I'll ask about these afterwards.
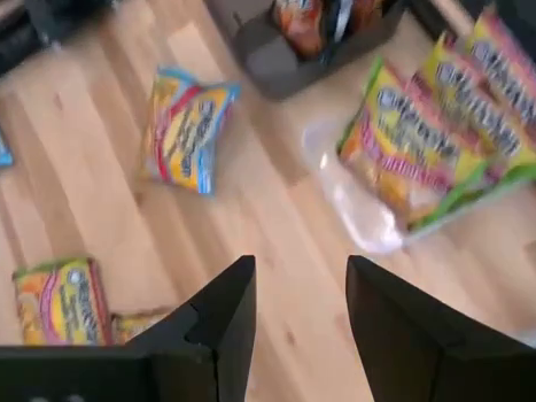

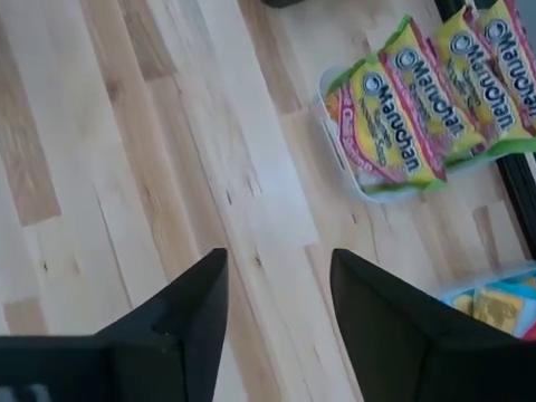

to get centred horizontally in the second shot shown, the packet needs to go left.
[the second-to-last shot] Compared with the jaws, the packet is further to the left in the image.
